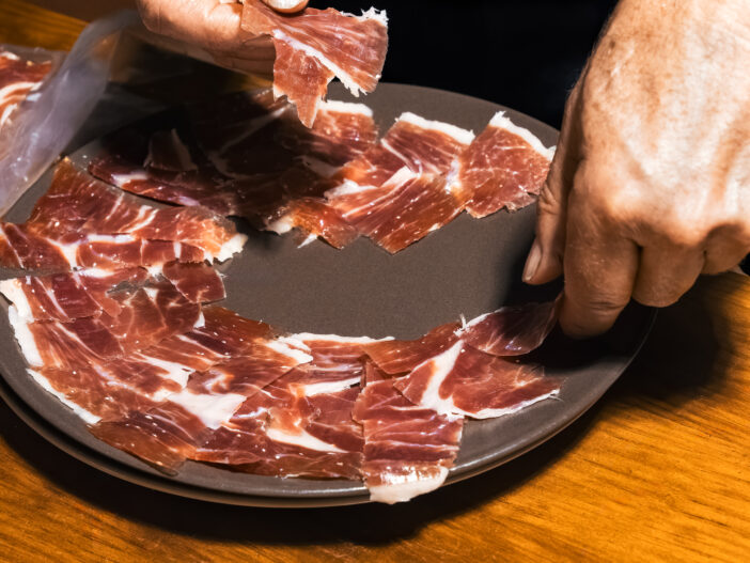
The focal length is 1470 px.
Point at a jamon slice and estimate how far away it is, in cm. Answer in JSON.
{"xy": [126, 215], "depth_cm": 56.2}
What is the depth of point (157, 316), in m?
0.512
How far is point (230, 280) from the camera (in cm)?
53.5
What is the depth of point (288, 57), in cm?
49.8
